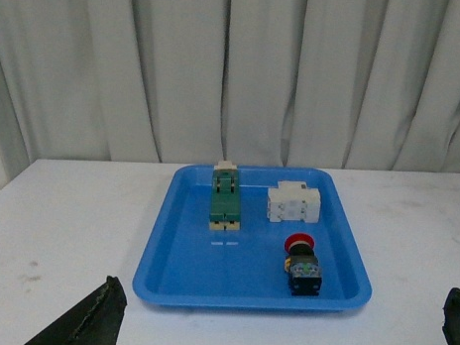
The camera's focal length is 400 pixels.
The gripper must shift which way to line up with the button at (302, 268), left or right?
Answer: Right
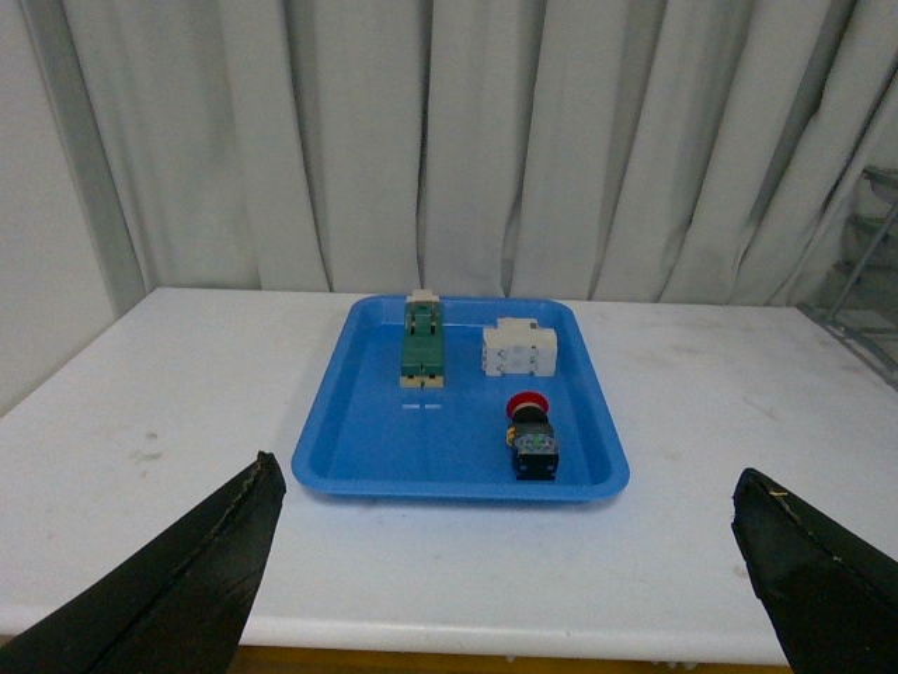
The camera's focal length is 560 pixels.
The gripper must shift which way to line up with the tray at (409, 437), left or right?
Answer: Left
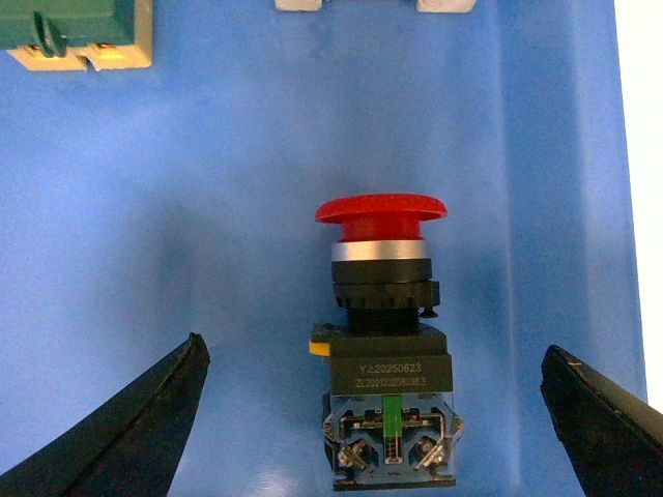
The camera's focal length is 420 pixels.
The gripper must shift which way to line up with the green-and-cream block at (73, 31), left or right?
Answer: Left
